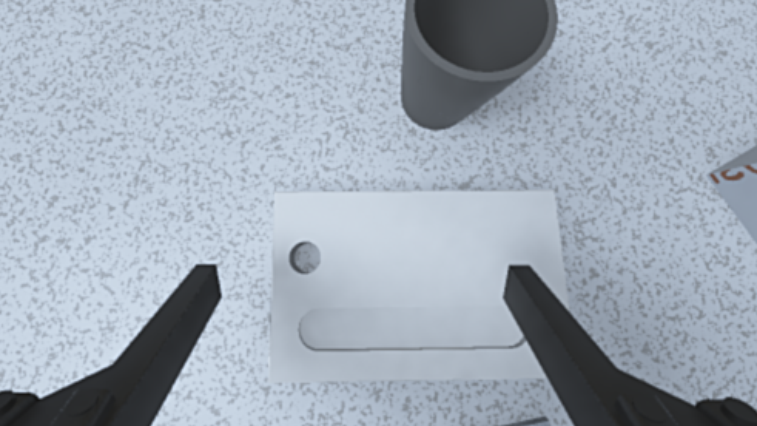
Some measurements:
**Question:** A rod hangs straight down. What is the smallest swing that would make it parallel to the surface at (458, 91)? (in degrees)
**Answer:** 6

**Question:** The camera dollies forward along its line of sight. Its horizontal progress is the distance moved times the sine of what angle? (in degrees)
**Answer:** 9

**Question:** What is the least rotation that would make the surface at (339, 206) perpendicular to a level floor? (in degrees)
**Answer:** 90

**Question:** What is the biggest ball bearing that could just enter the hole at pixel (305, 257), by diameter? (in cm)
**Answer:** 1.2

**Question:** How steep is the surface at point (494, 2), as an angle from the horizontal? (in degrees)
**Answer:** 84

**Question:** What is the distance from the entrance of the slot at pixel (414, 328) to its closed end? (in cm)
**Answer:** 0.3

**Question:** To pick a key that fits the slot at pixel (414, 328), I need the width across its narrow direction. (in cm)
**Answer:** 1.5

